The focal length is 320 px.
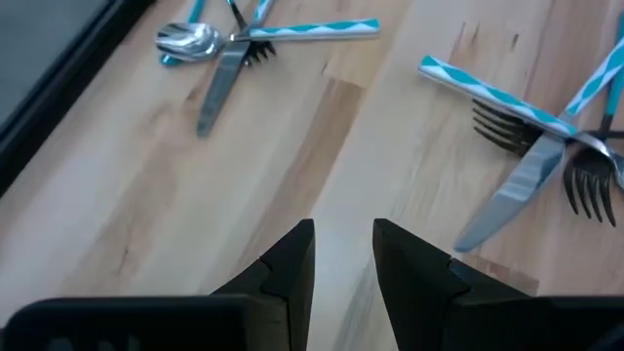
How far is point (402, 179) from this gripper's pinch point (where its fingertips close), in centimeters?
10.4

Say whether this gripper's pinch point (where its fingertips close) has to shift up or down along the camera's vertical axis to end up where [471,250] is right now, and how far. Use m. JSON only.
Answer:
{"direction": "down", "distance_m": 0.022}

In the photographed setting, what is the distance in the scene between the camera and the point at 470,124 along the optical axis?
0.21 meters

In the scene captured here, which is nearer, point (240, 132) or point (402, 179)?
point (402, 179)

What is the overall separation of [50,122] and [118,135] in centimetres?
6.4

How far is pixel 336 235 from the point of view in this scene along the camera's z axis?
0.20 meters

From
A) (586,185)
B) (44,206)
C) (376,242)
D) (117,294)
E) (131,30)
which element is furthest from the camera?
(131,30)

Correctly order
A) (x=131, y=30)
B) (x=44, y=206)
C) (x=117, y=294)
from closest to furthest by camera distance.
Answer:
(x=117, y=294), (x=44, y=206), (x=131, y=30)

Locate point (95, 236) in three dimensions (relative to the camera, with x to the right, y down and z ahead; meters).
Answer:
(-0.154, 0.040, 0.219)

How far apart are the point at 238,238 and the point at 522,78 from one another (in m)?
0.22

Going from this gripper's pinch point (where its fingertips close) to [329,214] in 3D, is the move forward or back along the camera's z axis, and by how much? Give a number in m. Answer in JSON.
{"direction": "forward", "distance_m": 0.091}

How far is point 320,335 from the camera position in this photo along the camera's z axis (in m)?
0.18

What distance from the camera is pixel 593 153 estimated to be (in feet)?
0.60

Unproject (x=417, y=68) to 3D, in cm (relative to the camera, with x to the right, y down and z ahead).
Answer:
(7.4, -8.0, 22.8)

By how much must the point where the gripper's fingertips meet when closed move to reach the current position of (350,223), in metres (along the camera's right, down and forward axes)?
(0.012, 0.009, 0.086)

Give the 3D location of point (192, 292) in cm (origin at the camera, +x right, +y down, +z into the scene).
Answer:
(-7.6, 7.1, 19.5)

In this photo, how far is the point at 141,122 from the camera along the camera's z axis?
9.75 inches

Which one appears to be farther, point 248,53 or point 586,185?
point 248,53

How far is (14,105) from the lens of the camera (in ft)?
0.84

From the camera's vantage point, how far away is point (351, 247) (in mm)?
191

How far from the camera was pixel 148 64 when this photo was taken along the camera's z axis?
0.881 feet

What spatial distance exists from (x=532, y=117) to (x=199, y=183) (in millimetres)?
219

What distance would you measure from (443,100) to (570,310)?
20.2 centimetres

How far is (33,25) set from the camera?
0.31 metres

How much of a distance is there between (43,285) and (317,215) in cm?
19.2

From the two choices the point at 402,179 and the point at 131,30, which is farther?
the point at 131,30

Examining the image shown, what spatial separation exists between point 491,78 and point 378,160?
0.10m
